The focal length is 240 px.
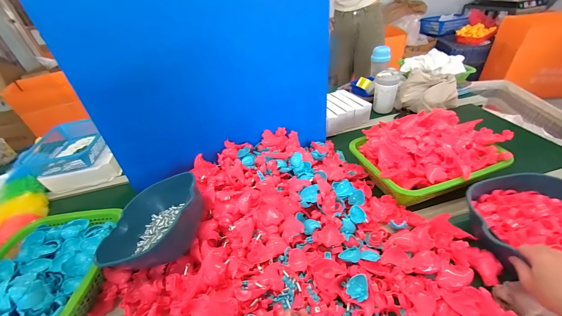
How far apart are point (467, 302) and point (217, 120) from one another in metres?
0.72

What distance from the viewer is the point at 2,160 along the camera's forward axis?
98.7 cm

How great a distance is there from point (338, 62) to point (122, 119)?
60.04 inches

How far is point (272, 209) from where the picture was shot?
1.877 ft

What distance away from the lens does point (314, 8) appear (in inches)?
22.61

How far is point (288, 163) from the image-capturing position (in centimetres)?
67.0

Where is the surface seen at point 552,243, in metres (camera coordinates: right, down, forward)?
(0.489, 0.155, 0.436)

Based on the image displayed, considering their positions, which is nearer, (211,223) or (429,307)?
(429,307)

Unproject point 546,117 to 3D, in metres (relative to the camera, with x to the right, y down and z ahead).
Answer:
(1.570, -0.239, 1.427)

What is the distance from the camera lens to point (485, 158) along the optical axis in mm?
597

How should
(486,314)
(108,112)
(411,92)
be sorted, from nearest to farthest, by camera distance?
1. (486,314)
2. (108,112)
3. (411,92)

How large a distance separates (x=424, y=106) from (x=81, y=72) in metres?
1.02

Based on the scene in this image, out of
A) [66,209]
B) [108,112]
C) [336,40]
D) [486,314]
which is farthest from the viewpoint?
[336,40]

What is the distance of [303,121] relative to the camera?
736 millimetres

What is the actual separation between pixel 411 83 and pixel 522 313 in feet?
2.55

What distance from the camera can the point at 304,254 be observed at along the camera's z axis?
1.637ft

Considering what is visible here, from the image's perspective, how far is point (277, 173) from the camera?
2.143 feet

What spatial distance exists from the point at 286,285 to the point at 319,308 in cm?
7.2

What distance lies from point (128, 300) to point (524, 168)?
1.17 meters

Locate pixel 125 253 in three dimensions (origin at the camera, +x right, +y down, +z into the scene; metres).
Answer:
(-0.333, 0.206, 0.519)

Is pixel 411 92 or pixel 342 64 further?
pixel 342 64

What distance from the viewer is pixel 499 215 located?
20.03 inches

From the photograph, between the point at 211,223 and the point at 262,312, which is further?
the point at 211,223
